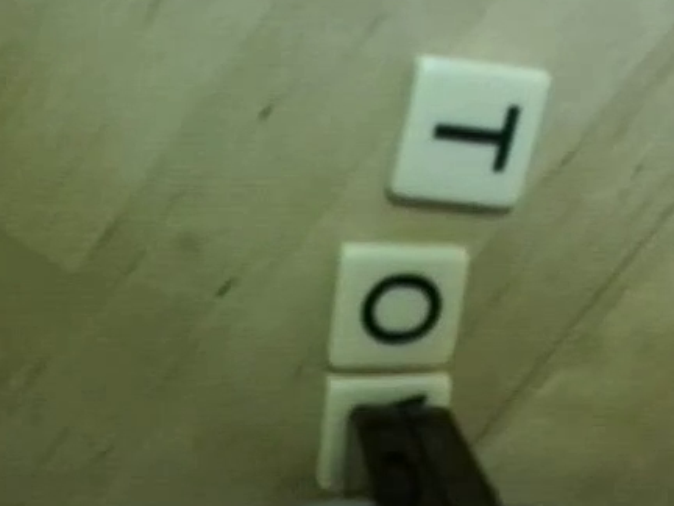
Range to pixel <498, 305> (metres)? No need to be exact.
Around 0.17 m
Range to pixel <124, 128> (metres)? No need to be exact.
Around 0.15 m
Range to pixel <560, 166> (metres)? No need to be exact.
Around 0.17 m
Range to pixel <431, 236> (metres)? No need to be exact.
Around 0.17 m
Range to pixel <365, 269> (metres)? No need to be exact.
Around 0.16 m
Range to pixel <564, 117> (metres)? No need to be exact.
Around 0.17 m
